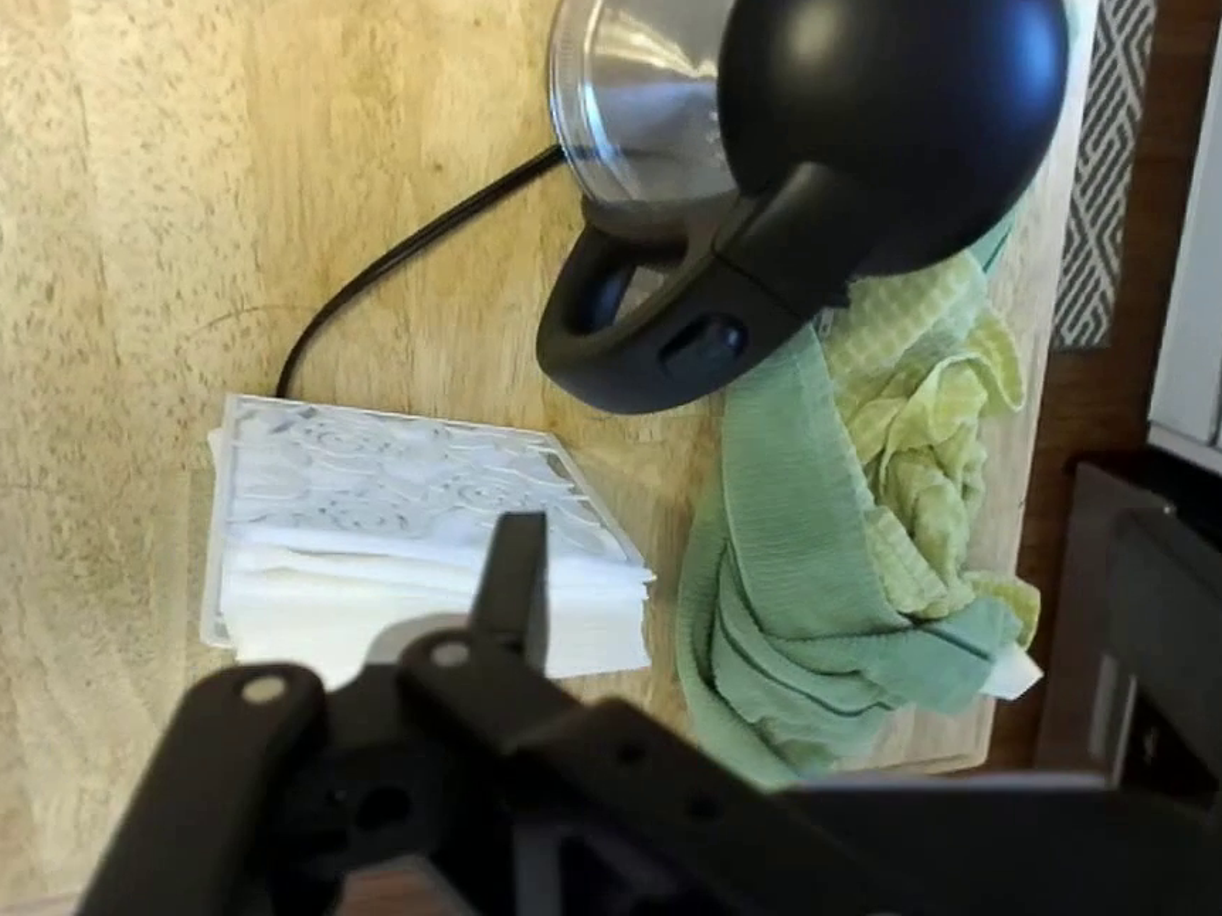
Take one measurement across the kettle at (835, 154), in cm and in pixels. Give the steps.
Actual size ≈ 17.4 cm
Opposite edges: (564, 154), (1044, 154)
Apparent size = 1044 − 564 = 480 px
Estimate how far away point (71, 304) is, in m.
0.447
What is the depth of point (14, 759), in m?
0.503
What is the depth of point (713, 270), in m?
0.313
